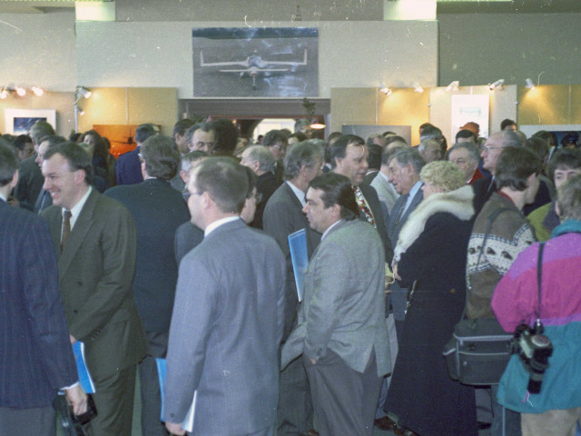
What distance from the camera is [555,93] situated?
13538 mm

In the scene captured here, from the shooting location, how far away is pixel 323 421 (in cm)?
343

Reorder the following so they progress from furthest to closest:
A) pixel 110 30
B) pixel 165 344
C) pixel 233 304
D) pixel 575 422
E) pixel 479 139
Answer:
1. pixel 110 30
2. pixel 479 139
3. pixel 165 344
4. pixel 575 422
5. pixel 233 304

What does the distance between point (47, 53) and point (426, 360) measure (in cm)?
1276

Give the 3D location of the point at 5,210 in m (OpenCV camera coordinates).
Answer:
(-1.00, -0.03, 2.48)

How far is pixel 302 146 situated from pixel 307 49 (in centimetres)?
952

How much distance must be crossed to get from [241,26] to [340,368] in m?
11.0

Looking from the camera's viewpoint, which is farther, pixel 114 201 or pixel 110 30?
pixel 110 30

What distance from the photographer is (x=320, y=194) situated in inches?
134

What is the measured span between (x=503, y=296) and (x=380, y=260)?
575 millimetres

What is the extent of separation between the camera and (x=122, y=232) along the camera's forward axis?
317cm

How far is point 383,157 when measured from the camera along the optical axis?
18.4 feet

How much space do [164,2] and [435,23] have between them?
17.0ft

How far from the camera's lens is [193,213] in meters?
2.48

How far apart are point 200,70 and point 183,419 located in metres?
11.6

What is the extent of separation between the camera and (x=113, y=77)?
13.2 m

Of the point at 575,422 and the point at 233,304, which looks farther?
the point at 575,422

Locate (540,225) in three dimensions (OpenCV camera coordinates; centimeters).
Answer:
(140, 4, 402)

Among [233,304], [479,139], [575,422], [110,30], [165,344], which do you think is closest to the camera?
[233,304]

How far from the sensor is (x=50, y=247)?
99.5 inches

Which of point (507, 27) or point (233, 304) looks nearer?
point (233, 304)

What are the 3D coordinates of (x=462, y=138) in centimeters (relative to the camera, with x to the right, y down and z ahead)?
(161, -74, 669)

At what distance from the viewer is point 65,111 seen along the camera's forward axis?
14.5 meters
